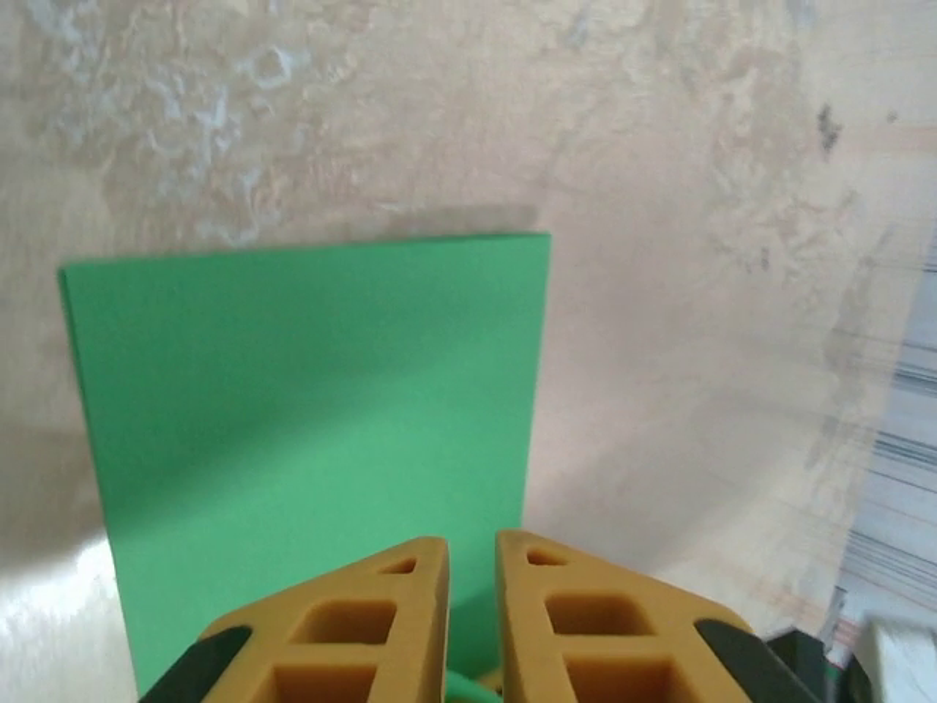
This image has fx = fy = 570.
**Question:** Should you shift left or right to be lined up with the green sheet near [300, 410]?
**Answer:** left

**Question:** How far must you still advance to be level with the green sheet? I need it in meters.
**Answer:** 0.023

**Question:** Where does the green sheet lie vertically with respect to the gripper's line of approach, according to the wrist camera? I need it in meters.
**Answer:** 0.013 up

